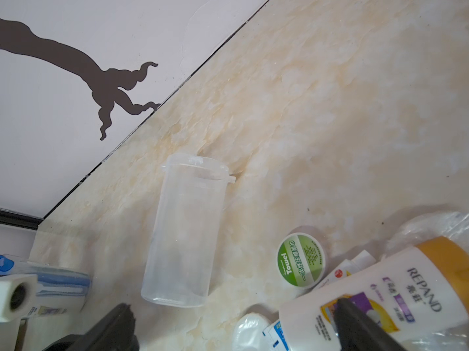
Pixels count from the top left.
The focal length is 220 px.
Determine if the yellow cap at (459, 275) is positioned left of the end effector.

No

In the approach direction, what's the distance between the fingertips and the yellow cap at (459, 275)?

Moving straight along its axis, the tool tip reaches the level of the yellow cap at (459, 275) after 3 cm.

